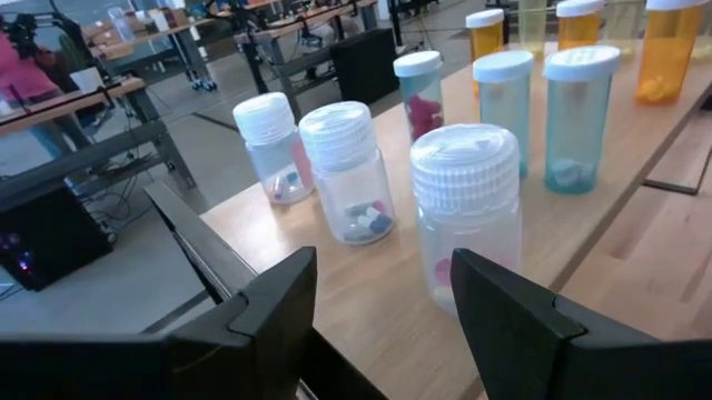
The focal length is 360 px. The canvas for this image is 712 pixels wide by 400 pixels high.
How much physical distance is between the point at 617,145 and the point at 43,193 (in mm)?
2643

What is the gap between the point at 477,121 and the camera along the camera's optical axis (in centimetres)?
25.7

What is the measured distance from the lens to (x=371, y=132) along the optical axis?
0.16 m

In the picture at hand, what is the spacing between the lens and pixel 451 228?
10.9 cm

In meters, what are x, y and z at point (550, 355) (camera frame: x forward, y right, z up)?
(0.063, 0.034, -0.027)

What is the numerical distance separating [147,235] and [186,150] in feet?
4.46

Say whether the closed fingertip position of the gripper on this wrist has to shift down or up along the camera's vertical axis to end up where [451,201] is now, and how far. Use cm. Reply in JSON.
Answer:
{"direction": "up", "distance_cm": 2.0}

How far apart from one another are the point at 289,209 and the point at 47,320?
2.32 m

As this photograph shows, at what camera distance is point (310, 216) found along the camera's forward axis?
209 mm

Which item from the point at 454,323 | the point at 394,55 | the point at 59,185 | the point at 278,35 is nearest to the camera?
the point at 454,323

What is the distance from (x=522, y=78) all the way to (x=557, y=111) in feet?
0.07

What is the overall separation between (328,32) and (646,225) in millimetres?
4237

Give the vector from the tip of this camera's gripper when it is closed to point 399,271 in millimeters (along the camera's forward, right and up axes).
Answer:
(45, 8, -10)

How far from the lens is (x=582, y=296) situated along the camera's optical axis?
0.29 m

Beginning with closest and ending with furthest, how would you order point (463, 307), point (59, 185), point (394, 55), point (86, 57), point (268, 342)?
1. point (268, 342)
2. point (463, 307)
3. point (59, 185)
4. point (86, 57)
5. point (394, 55)

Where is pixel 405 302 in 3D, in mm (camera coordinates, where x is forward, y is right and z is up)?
(140, 18, -39)

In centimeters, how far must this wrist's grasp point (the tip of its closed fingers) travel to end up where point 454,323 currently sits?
3.8

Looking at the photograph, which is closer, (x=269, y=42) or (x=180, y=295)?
(x=180, y=295)

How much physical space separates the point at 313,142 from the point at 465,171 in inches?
2.90

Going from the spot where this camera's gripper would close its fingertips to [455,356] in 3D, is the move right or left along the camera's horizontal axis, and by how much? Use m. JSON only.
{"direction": "right", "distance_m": 0.022}

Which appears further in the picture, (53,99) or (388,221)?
(53,99)

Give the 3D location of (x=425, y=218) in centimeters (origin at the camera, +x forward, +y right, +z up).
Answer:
(11.5, 2.1, -0.5)

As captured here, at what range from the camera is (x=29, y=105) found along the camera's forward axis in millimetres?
2156

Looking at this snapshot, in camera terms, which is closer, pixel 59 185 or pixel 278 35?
pixel 59 185

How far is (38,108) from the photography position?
2128mm

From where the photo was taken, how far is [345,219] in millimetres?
171

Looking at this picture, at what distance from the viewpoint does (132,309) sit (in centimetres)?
174.0
